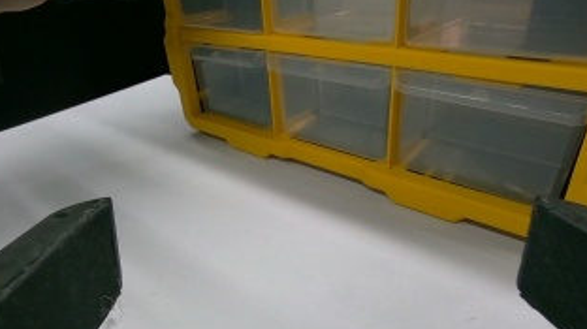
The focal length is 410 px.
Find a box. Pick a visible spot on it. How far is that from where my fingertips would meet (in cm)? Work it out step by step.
Where the fingertips would meet: pixel (313, 208), depth ≈ 11.2 cm
Box: pixel (491, 134), depth ≈ 27.0 cm
Ahead = object depth - fingertip depth = 27.0 - 11.2 = 15.8 cm
Right of the fingertips ≈ 13.1 cm
Down from the fingertips ≈ -3.9 cm
Straight-line distance = sqrt(ahead^2 + right^2 + down^2) = sqrt(15.8^2 + 13.1^2 + (-3.9)^2) = 20.9 cm
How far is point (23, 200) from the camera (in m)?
0.384
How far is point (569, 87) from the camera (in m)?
0.219
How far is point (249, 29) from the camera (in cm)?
36.4
